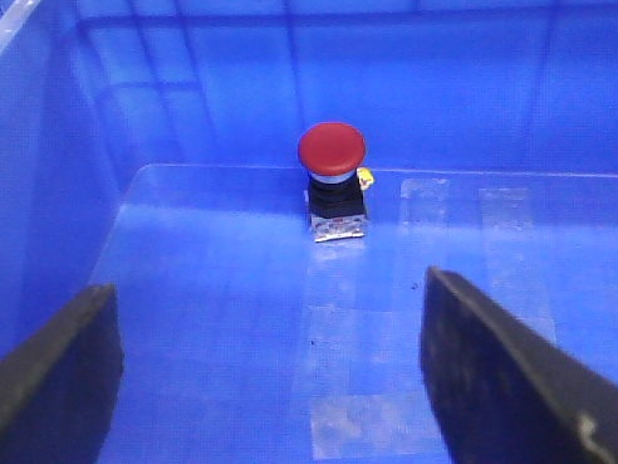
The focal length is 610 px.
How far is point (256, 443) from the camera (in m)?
0.309
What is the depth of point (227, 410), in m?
0.322
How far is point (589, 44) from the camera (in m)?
0.323
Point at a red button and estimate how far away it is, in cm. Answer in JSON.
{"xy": [332, 146], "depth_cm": 34.0}
